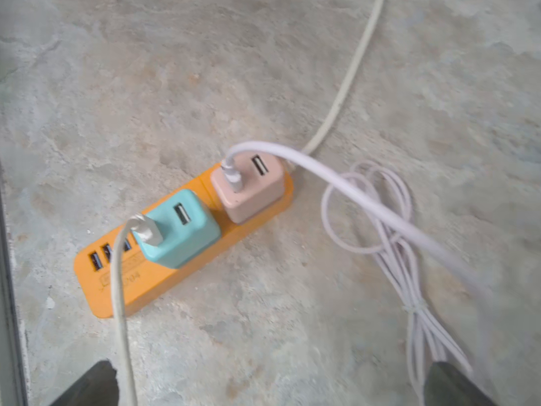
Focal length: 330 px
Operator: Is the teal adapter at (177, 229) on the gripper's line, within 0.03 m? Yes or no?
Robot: No
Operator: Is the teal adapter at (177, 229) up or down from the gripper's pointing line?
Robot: Down
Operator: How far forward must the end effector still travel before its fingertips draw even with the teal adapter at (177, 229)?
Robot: 0.105 m
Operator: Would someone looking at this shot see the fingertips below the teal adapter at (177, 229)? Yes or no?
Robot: Yes
